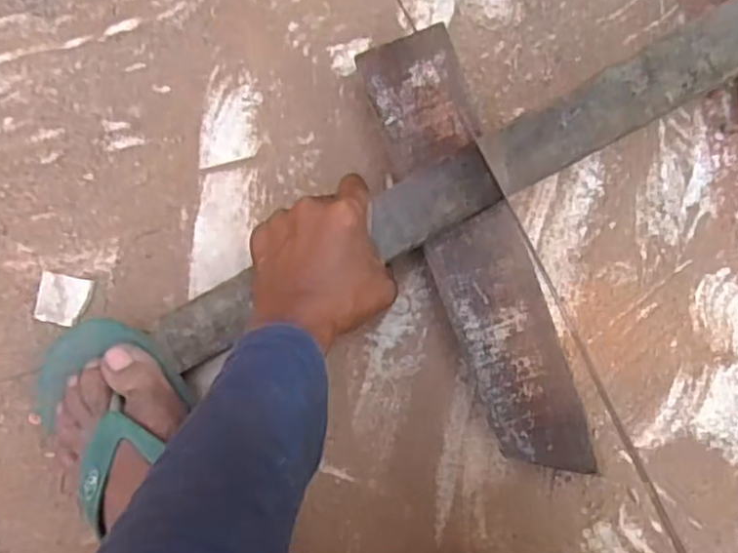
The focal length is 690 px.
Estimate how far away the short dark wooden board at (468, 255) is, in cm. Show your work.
Endpoints: (396, 40), (557, 470)
Real size: about 32.3 cm
Size in the image = sqrt((557 - 396)^2 + (470 - 40)^2) = 459 px
Distance = focal length * real size / size in the image = 690 * 32.3 / 459 = 48.6 cm
